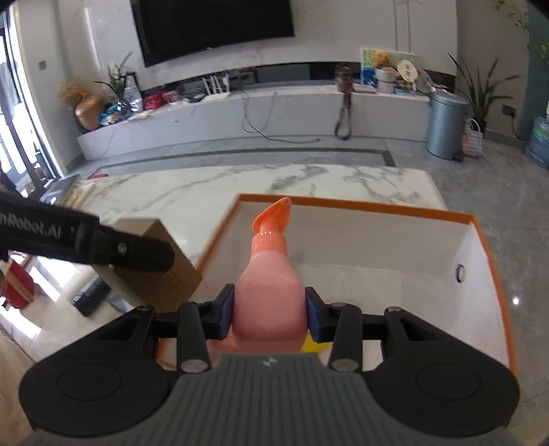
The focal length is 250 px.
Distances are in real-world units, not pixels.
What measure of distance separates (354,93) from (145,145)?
1.71m

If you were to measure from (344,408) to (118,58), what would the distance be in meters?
2.56

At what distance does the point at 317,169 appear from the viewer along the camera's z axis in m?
0.55

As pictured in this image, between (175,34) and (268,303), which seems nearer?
(268,303)

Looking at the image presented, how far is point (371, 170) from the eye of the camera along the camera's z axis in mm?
530

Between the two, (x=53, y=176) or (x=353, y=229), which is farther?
(x=53, y=176)

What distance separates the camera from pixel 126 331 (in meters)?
0.07

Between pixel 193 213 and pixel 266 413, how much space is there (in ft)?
1.59

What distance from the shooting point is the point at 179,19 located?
1.30 m

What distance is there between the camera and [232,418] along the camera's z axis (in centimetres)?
3.8

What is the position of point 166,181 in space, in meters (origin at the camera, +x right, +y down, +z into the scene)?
(-0.265, -0.127, 0.613)

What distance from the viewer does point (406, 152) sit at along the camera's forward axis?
54.95 inches

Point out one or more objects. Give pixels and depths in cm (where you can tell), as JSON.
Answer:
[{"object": "bin", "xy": [357, 206], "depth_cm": 27.6}, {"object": "red container", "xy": [15, 288]}, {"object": "pink pump bottle", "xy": [269, 291], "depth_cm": 12.1}, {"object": "brown box", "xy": [154, 274]}]

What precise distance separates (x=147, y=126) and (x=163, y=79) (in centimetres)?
43.8

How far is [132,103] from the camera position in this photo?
1859 millimetres

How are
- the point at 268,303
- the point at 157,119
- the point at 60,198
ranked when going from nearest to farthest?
the point at 268,303 < the point at 60,198 < the point at 157,119

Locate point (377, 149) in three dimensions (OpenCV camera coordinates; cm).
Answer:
(65.6, -50.0, 143.4)

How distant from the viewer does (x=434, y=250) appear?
28.0 cm
